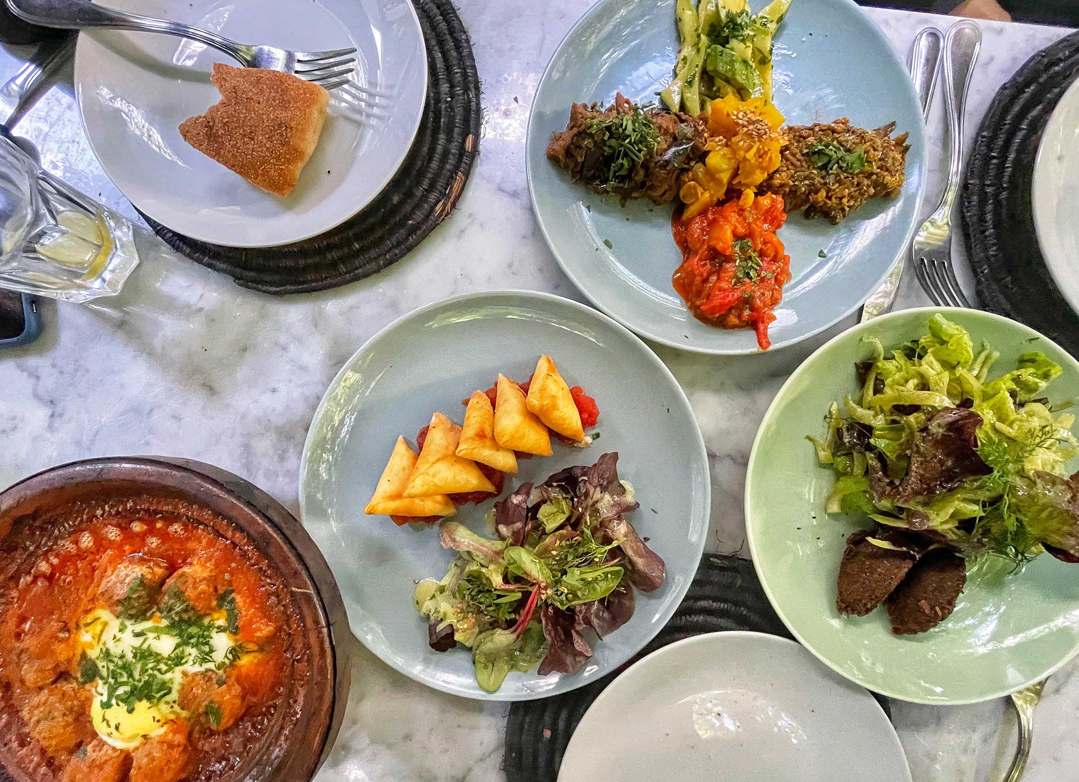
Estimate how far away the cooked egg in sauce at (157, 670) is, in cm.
39.4
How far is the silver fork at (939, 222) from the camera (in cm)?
54.7
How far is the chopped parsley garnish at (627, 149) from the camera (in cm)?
50.0
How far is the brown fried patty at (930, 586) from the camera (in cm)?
50.0
